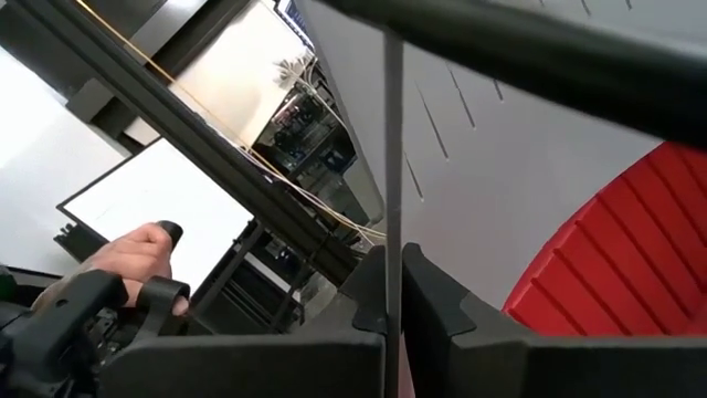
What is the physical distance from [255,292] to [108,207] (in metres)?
1.138

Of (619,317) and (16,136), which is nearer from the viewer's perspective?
(619,317)

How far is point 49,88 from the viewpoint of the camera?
2.441 m

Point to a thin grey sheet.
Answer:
(390, 166)

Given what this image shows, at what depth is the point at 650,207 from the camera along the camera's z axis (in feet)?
1.003

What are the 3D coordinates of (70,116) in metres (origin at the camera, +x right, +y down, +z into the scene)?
(-2.036, -0.584, 2.469)

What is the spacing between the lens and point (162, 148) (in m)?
2.451

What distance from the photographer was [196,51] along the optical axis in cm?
290.1

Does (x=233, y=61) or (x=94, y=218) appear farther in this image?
(x=233, y=61)

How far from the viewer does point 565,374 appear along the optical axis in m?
0.035

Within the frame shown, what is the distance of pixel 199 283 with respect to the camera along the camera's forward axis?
2248mm

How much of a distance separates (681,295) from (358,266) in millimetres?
385

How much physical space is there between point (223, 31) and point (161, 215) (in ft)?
5.449

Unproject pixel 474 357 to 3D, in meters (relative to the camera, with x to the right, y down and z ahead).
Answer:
(0.016, 0.022, 0.049)

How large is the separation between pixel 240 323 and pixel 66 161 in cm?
160.3

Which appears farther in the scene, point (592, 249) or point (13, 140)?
point (13, 140)

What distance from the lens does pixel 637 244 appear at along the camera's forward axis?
308mm

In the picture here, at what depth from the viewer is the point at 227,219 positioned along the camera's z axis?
259.7 cm
